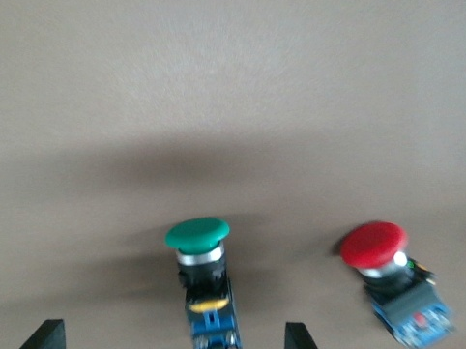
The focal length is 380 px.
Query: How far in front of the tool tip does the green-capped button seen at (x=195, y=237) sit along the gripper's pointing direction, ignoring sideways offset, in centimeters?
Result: 6.1
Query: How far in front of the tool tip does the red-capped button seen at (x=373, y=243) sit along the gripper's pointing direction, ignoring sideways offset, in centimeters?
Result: 6.4
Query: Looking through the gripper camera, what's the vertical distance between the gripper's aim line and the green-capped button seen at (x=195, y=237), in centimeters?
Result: up: 2.8
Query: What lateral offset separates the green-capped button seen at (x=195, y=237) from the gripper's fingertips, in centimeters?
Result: right: 0.7
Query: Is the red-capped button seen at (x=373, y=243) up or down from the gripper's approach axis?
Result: up
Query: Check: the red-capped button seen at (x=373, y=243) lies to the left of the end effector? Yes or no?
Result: no
